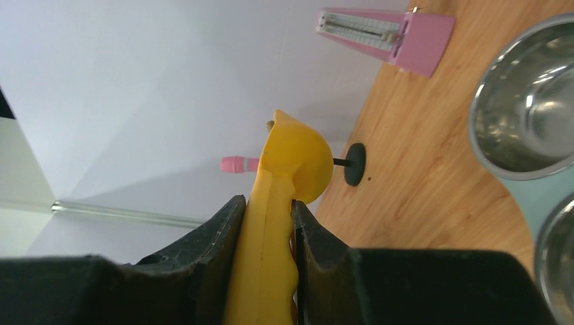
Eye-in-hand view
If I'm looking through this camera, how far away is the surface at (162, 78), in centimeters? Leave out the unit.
72
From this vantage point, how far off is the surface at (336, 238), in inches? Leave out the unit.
3
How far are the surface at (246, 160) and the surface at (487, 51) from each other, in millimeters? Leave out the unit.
535
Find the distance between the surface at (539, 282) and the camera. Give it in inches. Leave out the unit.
8
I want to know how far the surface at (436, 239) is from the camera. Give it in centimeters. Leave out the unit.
40
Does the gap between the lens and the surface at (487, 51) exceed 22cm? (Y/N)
Y
